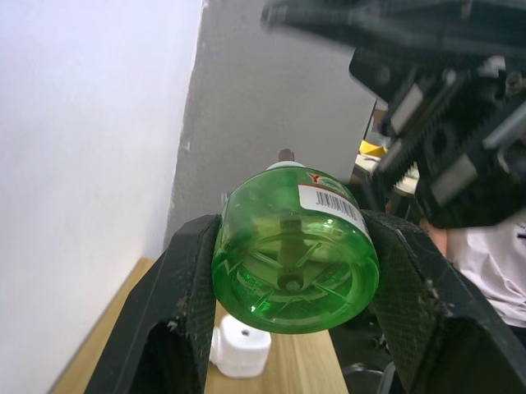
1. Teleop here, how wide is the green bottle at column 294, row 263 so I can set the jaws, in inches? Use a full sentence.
A grasp on the green bottle at column 294, row 263 requires a jaw opening of about 1.5 inches.
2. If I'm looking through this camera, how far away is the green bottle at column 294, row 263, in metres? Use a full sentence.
The camera is separated from the green bottle at column 294, row 263 by 0.079 metres.
